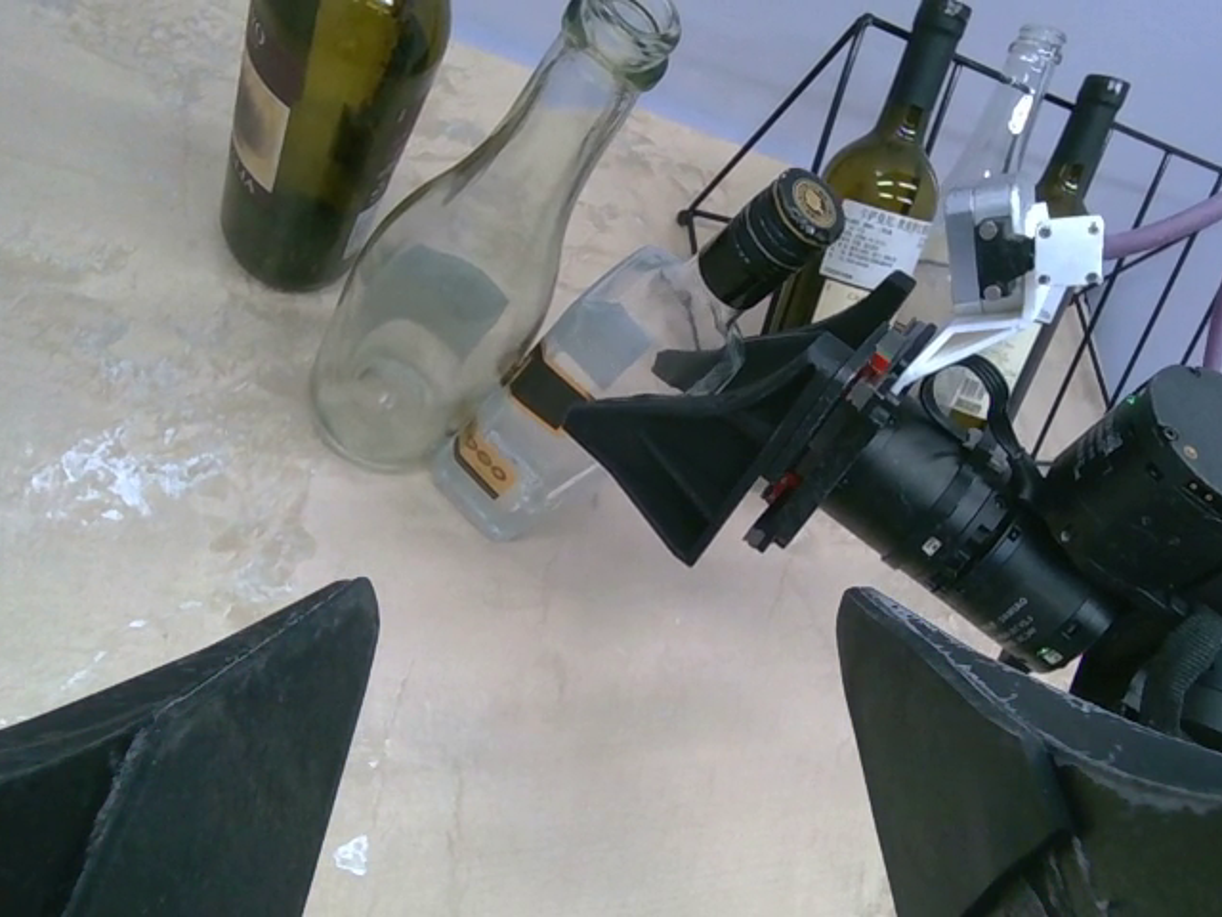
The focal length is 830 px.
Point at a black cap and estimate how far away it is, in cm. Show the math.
Pixel: (785, 228)
Edges: (711, 289), (829, 189)
Size in pixels = sqrt((829 - 711)**2 + (289 - 189)**2) = 155 px
Actual size ~ 5.2 cm
Distance = focal length * actual size / size in pixels = 830 * 5.2 / 155 = 27.8 cm
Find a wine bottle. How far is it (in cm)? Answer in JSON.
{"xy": [655, 314], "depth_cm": 31.7}
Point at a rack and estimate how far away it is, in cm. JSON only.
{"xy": [976, 67], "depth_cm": 51.7}
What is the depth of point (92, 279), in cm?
41.1
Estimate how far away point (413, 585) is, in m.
0.44
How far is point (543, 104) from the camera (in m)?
0.25
